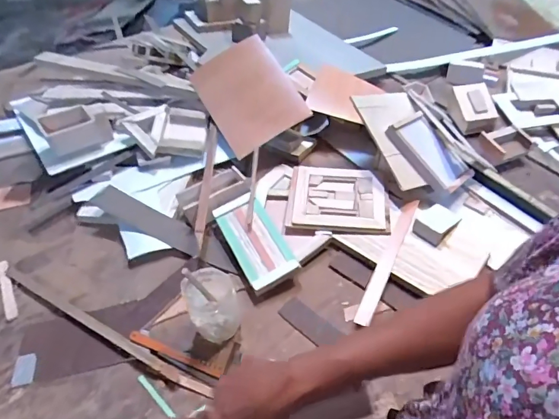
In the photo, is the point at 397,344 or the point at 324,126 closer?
the point at 397,344

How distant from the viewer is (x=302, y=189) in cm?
72.8

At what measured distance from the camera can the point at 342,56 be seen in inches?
41.20

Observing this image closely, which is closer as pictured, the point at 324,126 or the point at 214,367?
the point at 214,367

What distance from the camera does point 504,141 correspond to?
762 mm

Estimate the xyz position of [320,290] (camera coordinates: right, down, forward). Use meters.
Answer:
(0.065, 0.125, 0.623)

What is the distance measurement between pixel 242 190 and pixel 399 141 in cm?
29.7

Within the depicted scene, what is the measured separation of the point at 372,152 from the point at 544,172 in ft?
1.140

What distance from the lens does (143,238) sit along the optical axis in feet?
2.268

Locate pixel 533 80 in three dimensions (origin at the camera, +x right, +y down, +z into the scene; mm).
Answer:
(652, -332, 953)

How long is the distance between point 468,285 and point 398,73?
0.779 m

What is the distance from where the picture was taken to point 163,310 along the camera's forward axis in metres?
0.619

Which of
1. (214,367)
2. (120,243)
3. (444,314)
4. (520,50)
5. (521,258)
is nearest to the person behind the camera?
(521,258)

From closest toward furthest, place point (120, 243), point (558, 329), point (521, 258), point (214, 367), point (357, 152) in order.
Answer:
point (558, 329), point (521, 258), point (214, 367), point (120, 243), point (357, 152)

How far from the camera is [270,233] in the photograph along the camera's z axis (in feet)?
2.206

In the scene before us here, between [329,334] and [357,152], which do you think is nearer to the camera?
[329,334]

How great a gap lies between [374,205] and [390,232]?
0.193 ft

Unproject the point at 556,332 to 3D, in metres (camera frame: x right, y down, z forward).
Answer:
(0.148, 0.066, 0.198)

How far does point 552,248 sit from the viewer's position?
0.809 feet

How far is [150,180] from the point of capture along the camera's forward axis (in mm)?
793

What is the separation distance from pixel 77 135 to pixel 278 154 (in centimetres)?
36.4

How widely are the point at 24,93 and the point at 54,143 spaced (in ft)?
0.876

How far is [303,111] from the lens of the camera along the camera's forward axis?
80.4 cm
